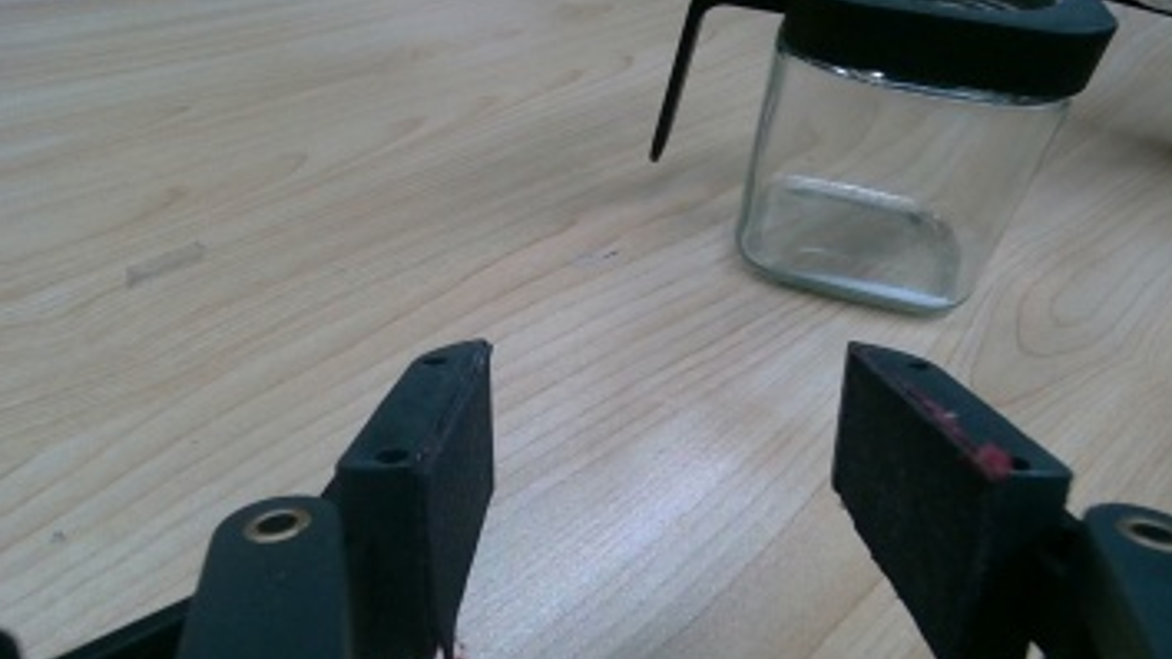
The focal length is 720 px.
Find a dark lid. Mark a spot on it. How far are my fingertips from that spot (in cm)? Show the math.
Where the fingertips would meet: pixel (658, 406), depth ≈ 11.4 cm
Dark lid: pixel (978, 24), depth ≈ 15.6 cm
Ahead = object depth - fingertip depth = 15.6 - 11.4 = 4.2 cm
Right of the fingertips ≈ 7.4 cm
Down from the fingertips ≈ -8.0 cm
Distance = √(ahead² + right² + down²) = √(4.2² + 7.4² + (-8.0)²) = 11.7 cm
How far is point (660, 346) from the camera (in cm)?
19.5
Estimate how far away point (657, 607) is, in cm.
13.9
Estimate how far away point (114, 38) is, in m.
0.327
